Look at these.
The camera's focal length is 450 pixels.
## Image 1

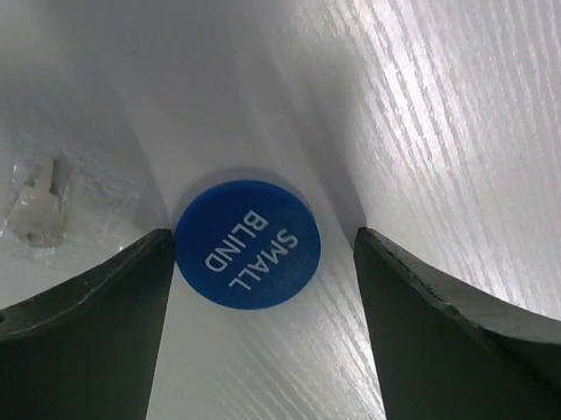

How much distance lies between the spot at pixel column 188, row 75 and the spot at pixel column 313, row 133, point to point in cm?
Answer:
approx. 4.0 centimetres
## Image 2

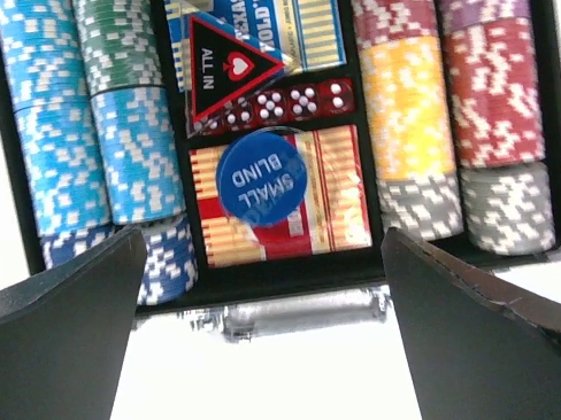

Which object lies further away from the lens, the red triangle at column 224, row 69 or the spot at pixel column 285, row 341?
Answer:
the spot at pixel column 285, row 341
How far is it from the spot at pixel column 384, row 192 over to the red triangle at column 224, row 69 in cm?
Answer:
approx. 10.3 centimetres
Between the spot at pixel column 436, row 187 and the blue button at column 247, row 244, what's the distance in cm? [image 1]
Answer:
approx. 6.3 centimetres
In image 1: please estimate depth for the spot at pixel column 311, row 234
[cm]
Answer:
approx. 14.7 centimetres
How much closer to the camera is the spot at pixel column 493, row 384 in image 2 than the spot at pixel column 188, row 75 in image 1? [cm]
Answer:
4.4 centimetres
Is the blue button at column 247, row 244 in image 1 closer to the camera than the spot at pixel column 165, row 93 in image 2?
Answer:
yes
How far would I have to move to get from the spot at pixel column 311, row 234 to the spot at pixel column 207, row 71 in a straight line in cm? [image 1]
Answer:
approx. 6.1 centimetres
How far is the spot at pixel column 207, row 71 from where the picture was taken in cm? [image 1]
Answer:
approx. 12.6 centimetres
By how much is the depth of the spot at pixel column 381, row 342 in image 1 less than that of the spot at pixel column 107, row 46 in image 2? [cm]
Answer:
9.4 centimetres
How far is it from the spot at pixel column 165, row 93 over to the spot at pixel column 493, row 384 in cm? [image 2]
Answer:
approx. 20.6 centimetres
